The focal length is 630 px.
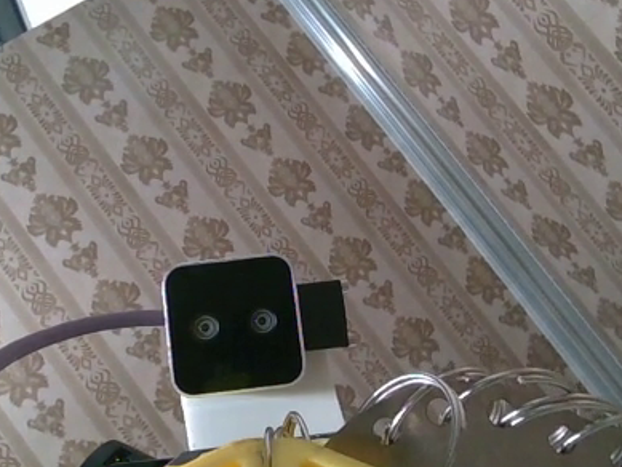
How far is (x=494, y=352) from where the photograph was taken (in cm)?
87.3

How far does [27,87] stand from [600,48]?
0.671 meters

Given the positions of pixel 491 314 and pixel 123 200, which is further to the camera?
pixel 491 314

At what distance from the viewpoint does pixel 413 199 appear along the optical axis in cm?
89.3

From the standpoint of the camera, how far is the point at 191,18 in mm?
870

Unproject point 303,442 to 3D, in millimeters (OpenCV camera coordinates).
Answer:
(-1, 29, 87)

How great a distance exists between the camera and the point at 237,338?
19.7cm

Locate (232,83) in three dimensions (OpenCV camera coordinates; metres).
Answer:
(-0.110, -0.209, 0.866)

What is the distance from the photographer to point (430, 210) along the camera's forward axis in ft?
2.938

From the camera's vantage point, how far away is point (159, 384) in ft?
2.496

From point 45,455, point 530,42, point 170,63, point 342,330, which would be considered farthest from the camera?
point 170,63

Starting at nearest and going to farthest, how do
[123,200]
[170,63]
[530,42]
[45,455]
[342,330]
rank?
1. [342,330]
2. [530,42]
3. [45,455]
4. [123,200]
5. [170,63]

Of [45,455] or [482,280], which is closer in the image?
[45,455]

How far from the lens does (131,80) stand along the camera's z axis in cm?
83.1

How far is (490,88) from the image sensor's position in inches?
29.44

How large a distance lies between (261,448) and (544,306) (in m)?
0.861

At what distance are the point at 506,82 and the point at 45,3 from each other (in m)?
1.779

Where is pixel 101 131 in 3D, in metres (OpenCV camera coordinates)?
(-0.278, -0.135, 0.807)

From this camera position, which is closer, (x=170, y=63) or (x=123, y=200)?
(x=123, y=200)

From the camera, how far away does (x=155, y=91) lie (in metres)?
0.837

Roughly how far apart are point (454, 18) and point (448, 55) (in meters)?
0.053

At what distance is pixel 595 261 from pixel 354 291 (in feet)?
0.979

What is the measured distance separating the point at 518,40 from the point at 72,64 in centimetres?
55.7
